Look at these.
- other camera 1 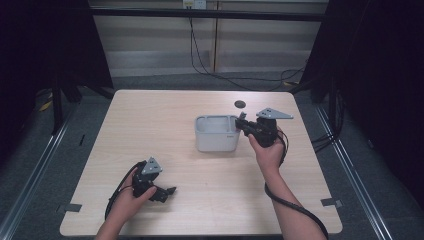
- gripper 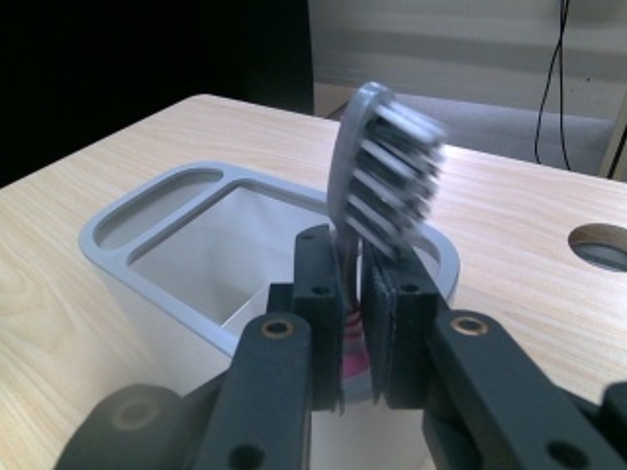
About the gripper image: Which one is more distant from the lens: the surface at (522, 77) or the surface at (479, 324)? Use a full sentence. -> Looking at the surface at (522, 77) and the surface at (479, 324), the one further back is the surface at (522, 77).
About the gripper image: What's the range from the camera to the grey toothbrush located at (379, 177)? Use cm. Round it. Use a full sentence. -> In camera coordinates, the grey toothbrush located at (379, 177) has a depth of 9 cm.
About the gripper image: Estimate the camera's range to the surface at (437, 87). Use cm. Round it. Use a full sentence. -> In camera coordinates, the surface at (437, 87) has a depth of 149 cm.
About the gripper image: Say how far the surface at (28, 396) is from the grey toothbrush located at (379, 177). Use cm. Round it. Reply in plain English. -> Straight-line distance, the surface at (28, 396) to the grey toothbrush located at (379, 177): 27 cm.
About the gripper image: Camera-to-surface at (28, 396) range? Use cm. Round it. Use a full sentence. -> Along the camera's viewing axis, the surface at (28, 396) is 26 cm out.
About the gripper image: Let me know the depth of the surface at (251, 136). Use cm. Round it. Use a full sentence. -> From the lens, the surface at (251, 136) is about 50 cm away.
